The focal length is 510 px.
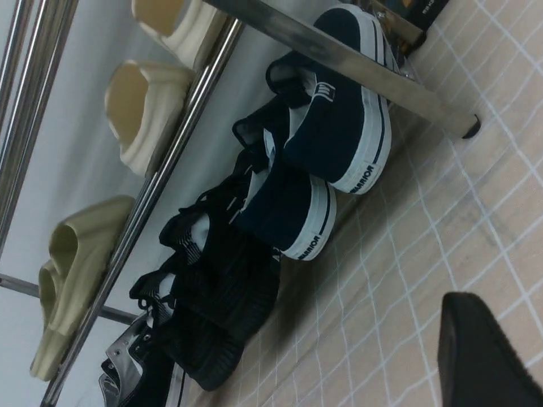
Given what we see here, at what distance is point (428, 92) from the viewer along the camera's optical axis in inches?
15.27

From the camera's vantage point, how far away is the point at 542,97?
36.2cm

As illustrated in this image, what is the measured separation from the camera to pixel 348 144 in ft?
1.42

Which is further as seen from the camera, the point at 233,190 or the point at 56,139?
the point at 56,139

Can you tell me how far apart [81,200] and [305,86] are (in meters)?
0.57

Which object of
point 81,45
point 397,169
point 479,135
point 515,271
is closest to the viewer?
point 515,271

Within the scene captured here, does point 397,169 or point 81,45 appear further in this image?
point 81,45

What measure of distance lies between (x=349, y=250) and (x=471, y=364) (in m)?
0.48

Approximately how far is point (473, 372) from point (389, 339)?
0.37 meters

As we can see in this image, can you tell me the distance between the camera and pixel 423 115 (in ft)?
1.32

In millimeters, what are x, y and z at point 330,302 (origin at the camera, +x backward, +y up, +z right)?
(-563, -109, 65)

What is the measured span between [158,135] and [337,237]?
23.4 cm

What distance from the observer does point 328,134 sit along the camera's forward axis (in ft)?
1.40

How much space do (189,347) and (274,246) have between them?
0.566 feet

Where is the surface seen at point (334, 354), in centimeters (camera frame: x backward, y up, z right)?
(-51.3, -15.2, 6.3)

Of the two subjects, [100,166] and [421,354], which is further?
[100,166]

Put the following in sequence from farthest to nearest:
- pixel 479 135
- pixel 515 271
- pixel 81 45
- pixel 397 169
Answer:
pixel 81 45, pixel 397 169, pixel 479 135, pixel 515 271

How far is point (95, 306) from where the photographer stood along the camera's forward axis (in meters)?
0.69

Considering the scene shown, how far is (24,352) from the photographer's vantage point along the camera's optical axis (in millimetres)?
1022

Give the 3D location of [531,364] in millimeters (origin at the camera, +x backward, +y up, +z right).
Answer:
(-289, -93, 150)

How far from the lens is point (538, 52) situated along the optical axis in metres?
0.39

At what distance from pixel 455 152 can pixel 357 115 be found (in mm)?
94

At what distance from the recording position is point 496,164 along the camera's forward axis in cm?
38.4
